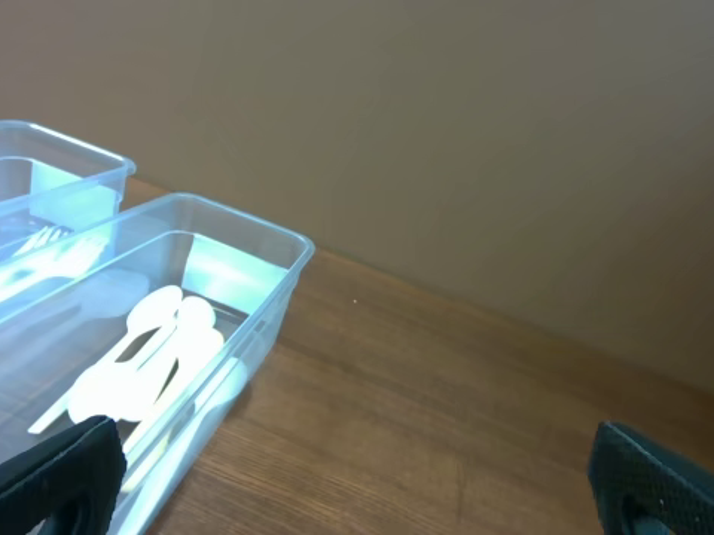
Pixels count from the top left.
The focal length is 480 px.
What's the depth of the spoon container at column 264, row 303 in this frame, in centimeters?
Approx. 30.1 cm

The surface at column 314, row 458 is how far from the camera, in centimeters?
Approx. 32.7 cm

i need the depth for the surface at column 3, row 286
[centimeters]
Approx. 35.0 cm

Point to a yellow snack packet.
Not in view

